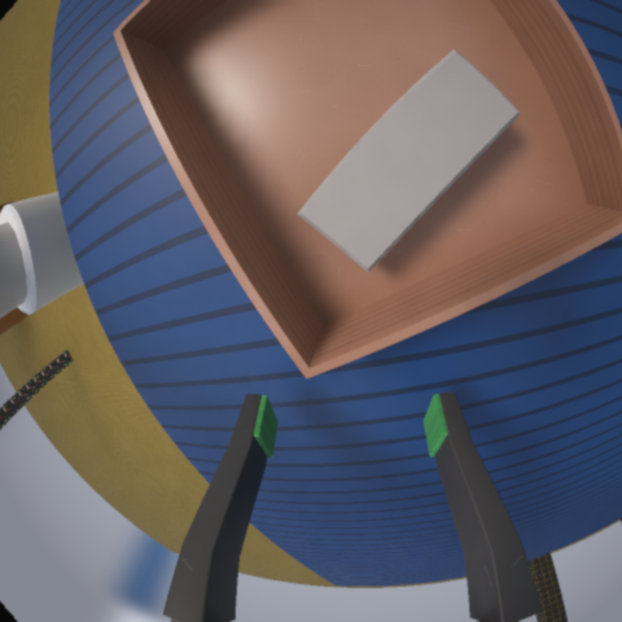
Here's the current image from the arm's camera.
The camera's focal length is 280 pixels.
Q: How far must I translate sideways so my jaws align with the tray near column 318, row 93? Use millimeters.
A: That's 11 millimeters left.
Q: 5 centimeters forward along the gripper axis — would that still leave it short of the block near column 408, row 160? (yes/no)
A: No.
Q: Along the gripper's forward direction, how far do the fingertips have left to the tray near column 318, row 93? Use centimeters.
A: 4.6 centimeters in the pointing direction.
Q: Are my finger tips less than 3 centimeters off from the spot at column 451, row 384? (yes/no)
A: No.
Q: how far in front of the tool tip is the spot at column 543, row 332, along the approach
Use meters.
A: 0.018 meters from the fingertips.
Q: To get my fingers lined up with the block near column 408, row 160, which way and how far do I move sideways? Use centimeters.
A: 1.7 centimeters right, roughly.
